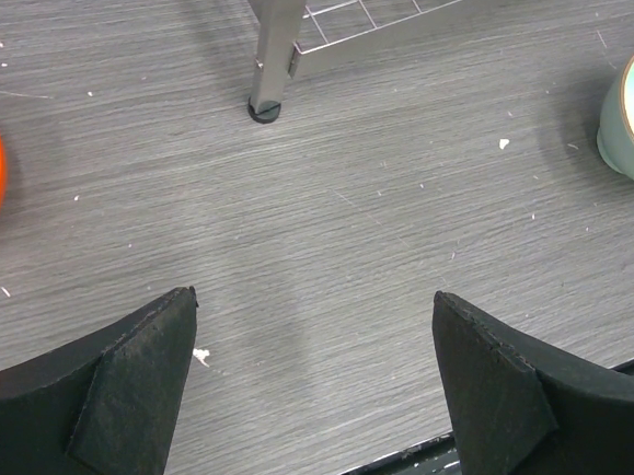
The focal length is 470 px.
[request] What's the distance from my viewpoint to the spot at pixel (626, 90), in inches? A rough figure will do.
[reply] 14
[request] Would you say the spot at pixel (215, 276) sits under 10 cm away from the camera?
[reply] No.
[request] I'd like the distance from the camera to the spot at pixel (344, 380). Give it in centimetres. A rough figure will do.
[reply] 31
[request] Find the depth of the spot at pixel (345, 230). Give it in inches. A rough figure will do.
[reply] 13
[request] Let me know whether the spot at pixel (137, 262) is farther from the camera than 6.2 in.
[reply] Yes.
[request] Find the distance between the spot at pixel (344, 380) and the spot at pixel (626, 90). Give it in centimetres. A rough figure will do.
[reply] 30
